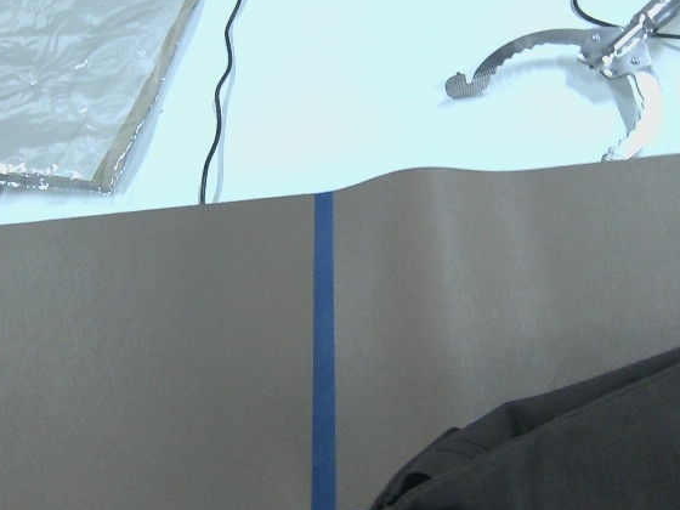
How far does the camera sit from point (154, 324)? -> Roughly 275 millimetres.
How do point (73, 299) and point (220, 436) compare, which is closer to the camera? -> Point (220, 436).
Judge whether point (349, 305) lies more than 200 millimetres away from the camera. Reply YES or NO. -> YES.
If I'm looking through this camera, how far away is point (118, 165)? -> Roughly 467 millimetres.
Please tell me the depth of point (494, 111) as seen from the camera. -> Roughly 437 millimetres.
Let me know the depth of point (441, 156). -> Roughly 425 millimetres.
